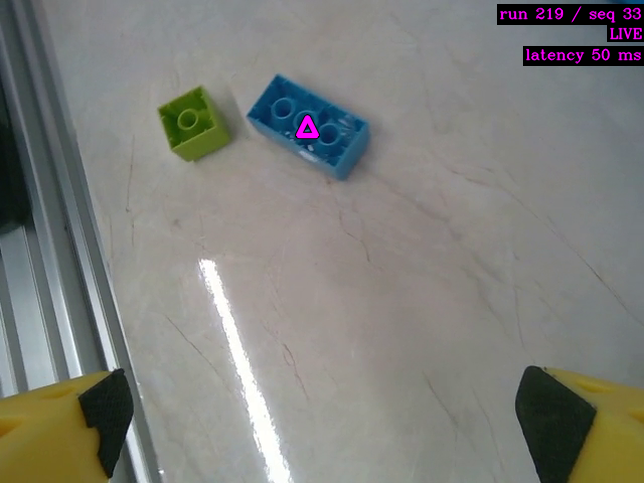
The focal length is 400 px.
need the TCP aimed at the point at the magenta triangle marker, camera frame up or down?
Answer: Up
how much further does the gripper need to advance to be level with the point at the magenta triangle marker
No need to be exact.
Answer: 16 centimetres
